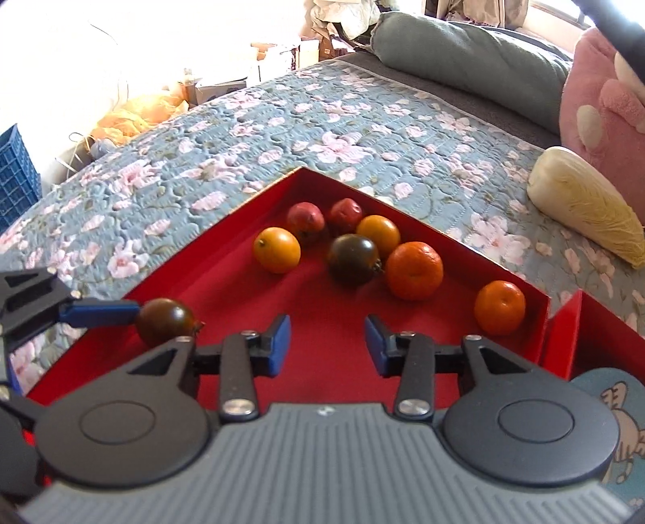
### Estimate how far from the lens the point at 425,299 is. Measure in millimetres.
210 mm

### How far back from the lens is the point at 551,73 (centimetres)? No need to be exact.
38 cm

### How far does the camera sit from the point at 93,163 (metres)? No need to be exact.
0.33 m

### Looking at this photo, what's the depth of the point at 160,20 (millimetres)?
854 mm

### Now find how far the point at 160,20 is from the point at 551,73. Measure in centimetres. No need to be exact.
140 cm

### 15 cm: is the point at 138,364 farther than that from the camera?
no

